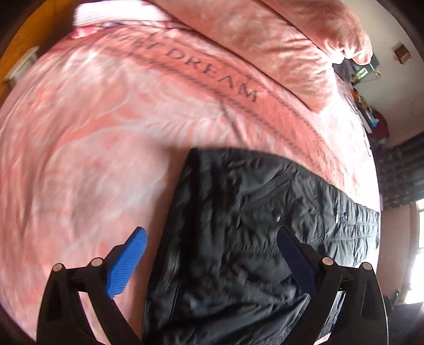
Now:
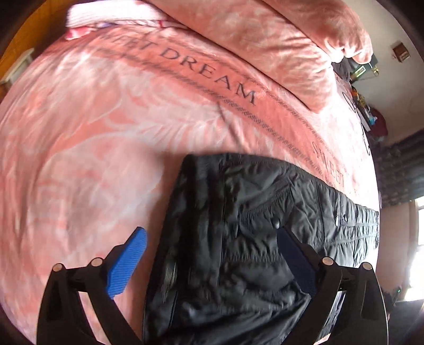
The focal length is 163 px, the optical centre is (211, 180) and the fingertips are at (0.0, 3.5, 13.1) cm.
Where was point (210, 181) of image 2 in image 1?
[214, 173]
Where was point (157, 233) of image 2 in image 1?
[160, 224]
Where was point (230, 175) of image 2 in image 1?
[232, 169]
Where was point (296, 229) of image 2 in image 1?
[297, 223]
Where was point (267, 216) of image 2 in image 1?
[268, 209]
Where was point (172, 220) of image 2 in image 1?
[176, 210]
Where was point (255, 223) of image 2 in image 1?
[256, 215]
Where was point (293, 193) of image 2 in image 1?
[293, 189]
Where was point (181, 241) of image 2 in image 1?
[185, 233]
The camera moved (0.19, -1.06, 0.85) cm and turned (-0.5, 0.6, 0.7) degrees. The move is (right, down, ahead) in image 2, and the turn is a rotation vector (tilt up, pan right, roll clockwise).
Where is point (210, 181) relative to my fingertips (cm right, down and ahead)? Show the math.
In image 1: (214, 173)
Lens distortion: small
Without the rotation = (214, 173) rotated by (0.5, -0.6, -0.7) degrees = (212, 172)
Shift in y = 172 - 181 = -9 px, too small to triangulate
Depth by eye ≈ 19.0 cm
Right of the camera = (x - centre x) · depth / focal length = (210 - 211) · 19.0 / 163 = -0.1 cm
Down from the camera = (y - centre y) · depth / focal length = (181 - 180) · 19.0 / 163 = 0.1 cm
From the fingertips = (right, down, depth) - fingertips = (-0.1, 0.1, 19.0) - (0.0, 3.5, 13.1) = (-0.1, -3.4, 5.9) cm
Between the fingers? no
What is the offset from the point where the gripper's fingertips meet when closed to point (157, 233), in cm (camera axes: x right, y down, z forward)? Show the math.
In image 1: (160, 224)
Lens distortion: too large to triangulate
Depth by eye ≈ 16.7 cm
Right of the camera ≈ -6.1 cm
Down from the camera ≈ 5.9 cm
From the fingertips = (right, down, depth) - fingertips = (-6.1, 5.9, 16.7) - (0.0, 3.5, 13.1) = (-6.1, 2.4, 3.6) cm
Between the fingers? no
